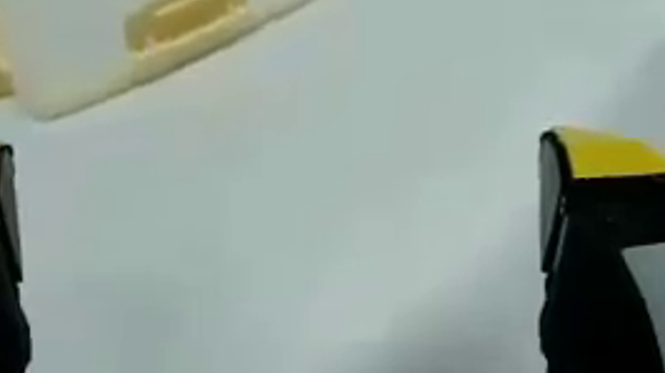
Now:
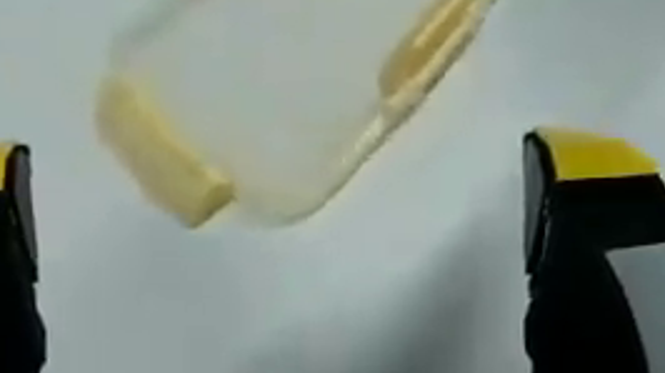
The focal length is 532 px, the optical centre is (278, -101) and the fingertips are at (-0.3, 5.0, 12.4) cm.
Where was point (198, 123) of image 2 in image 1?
[16, 40]
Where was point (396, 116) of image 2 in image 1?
[149, 72]
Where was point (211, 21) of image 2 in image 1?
out of view
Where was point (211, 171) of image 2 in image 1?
[1, 62]
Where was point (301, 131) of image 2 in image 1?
[80, 63]
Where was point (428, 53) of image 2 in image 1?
[180, 29]
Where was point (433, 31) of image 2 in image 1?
[179, 10]
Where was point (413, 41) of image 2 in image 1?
[155, 12]
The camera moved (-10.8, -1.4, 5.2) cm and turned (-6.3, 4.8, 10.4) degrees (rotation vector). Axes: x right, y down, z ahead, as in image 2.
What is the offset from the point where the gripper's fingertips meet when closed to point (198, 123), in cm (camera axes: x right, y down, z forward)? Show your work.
Match in image 1: (16, 40)
Lens distortion: too large to triangulate
Depth by eye ≈ 18.5 cm
Right of the camera ≈ -3.0 cm
Down from the camera ≈ 8.4 cm
Offset = (right, down, depth) - fingertips = (-3.0, 8.4, 18.5) - (-0.3, 5.0, 12.4) = (-2.7, 3.4, 6.1) cm
Would the fingertips close on that exact spot? no
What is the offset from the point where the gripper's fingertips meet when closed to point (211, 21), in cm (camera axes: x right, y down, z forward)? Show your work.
Match in image 1: out of view, so can't triangulate
Depth by eye ≈ 22.2 cm
Right of the camera ≈ -2.9 cm
Down from the camera ≈ 5.2 cm
Offset = (right, down, depth) - fingertips = (-2.9, 5.2, 22.2) - (-0.3, 5.0, 12.4) = (-2.6, 0.2, 9.8) cm
Would the fingertips close on that exact spot? no
